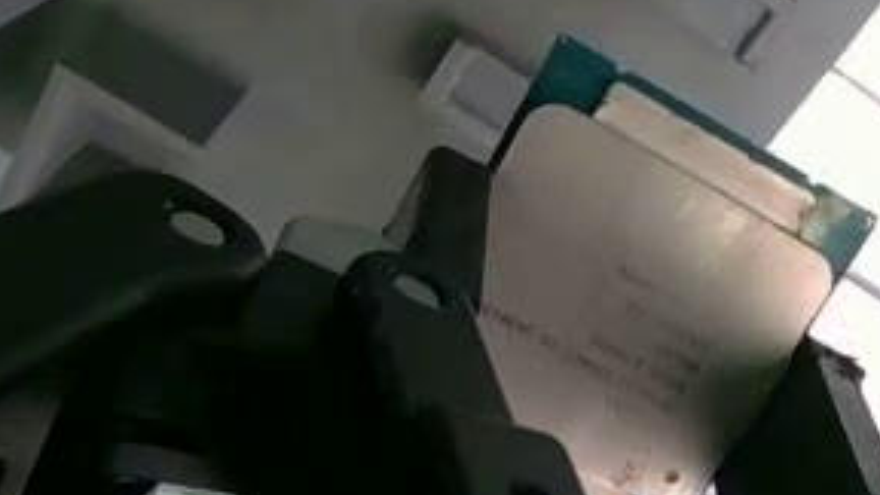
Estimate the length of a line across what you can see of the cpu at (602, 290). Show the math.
True size ≈ 4.0 cm
Opposite edges: (484, 219), (769, 391)
Size in pixels = √((769 - 484)² + (391 - 219)²) = 333 px
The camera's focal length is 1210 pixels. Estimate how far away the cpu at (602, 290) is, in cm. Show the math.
Depth = focal length · true size / size in pixels = 1210 · 4.0 / 333 = 14.5 cm
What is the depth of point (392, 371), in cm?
9.6
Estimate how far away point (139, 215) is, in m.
0.10
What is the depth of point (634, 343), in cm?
14.5
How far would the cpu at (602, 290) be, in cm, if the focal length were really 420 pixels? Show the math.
Depth = focal length · true size / size in pixels = 420 · 4.0 / 333 = 5.0 cm
